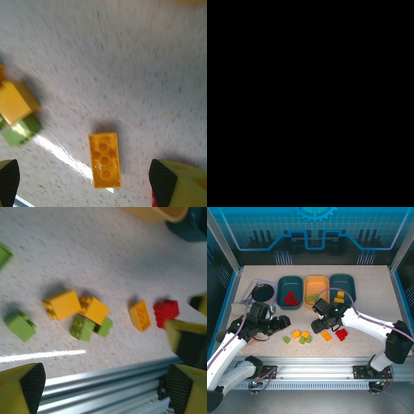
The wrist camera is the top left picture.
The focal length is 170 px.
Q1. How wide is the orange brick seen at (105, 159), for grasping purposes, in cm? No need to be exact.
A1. Roughly 3 cm.

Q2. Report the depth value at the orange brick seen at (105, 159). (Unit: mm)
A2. I'd estimate 189 mm.

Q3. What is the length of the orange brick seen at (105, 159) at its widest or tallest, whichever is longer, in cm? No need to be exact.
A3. Maybe 6 cm.

